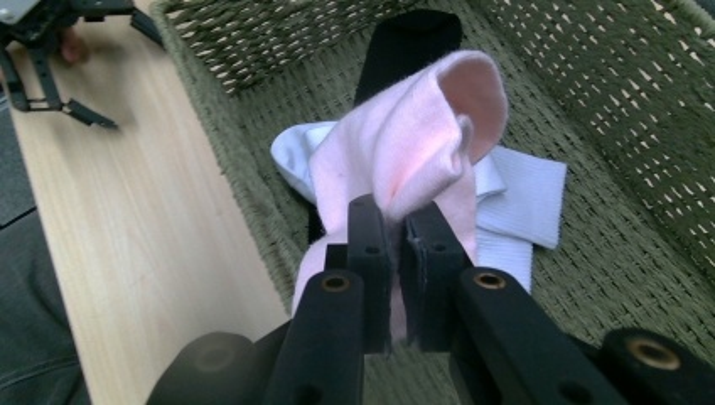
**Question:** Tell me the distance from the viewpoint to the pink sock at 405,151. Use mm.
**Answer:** 99 millimetres

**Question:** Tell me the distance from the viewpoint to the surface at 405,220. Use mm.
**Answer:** 98 millimetres

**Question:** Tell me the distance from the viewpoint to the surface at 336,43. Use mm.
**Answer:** 339 millimetres

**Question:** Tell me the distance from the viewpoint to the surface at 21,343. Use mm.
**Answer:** 378 millimetres

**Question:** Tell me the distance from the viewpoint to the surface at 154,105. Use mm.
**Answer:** 352 millimetres

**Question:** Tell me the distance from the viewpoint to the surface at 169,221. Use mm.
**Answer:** 318 millimetres

